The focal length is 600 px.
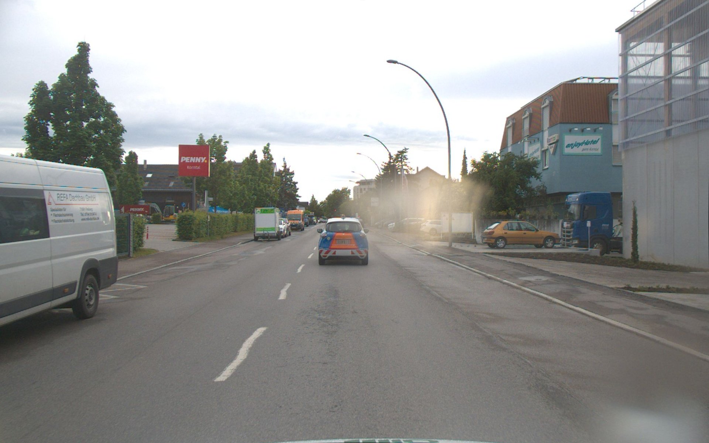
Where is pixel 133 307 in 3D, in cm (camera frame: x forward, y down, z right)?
(1121, 160, -427)

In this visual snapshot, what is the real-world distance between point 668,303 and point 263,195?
58320mm

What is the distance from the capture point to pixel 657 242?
3063 centimetres

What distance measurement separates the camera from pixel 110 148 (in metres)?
27.2

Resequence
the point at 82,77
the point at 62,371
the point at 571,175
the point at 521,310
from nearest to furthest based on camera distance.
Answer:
the point at 62,371
the point at 521,310
the point at 82,77
the point at 571,175

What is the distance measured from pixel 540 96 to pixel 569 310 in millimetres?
41592

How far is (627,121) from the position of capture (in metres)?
34.0

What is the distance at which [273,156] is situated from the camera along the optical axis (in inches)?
3080

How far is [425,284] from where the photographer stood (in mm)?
14324

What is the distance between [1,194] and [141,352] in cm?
263

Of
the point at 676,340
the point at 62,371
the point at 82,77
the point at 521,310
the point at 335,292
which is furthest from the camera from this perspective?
the point at 82,77

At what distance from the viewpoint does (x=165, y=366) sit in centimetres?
646

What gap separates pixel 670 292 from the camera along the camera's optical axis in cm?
1259

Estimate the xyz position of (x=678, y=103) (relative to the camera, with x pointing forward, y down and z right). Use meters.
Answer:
(28.53, -5.21, 15.22)

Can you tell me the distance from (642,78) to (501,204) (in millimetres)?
14925

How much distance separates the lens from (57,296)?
8738 mm

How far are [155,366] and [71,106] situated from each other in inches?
884

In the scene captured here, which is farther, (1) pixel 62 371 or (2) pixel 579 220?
(2) pixel 579 220

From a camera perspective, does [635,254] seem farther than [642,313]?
Yes

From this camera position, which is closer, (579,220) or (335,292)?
(335,292)

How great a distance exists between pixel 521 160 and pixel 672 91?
15969mm

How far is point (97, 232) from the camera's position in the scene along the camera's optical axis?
10.3 metres

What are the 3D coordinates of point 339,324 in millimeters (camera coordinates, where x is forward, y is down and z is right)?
(8770, 1490, -307)
